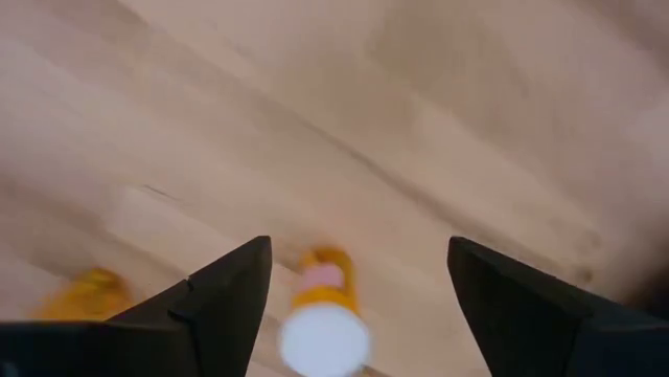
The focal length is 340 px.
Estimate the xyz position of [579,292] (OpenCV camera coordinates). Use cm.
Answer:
(5.0, 2.0, 6.7)

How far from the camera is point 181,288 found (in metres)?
0.069

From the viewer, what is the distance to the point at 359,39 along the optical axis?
0.175 m

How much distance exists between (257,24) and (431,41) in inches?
3.55

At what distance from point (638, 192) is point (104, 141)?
324 mm

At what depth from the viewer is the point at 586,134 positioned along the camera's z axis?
0.634ft

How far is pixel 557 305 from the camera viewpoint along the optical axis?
0.204ft

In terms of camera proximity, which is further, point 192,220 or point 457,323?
point 457,323

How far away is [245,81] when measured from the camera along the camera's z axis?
0.598ft

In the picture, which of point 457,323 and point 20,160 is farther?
point 457,323

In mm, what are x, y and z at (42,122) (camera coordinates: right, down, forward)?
(-165, -39, 190)

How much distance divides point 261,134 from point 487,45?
0.131 meters

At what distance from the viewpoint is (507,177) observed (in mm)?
203

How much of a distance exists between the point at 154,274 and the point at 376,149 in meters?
0.171

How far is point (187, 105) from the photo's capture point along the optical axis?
0.187 meters

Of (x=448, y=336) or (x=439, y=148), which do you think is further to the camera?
(x=448, y=336)

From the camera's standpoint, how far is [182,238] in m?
0.218
